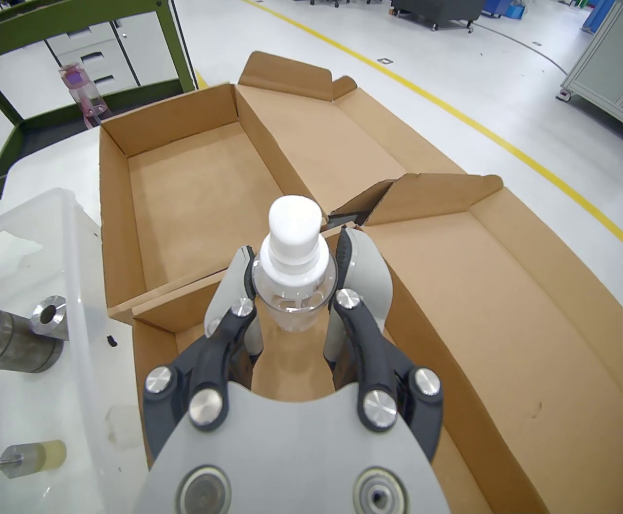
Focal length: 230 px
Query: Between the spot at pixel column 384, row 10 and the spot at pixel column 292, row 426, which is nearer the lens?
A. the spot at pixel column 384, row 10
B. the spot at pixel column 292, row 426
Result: B.
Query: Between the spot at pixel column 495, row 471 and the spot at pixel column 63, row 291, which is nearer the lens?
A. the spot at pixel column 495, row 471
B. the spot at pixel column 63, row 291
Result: A.
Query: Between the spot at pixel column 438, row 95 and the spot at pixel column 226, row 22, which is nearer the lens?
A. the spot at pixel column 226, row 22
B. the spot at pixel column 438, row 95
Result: B.
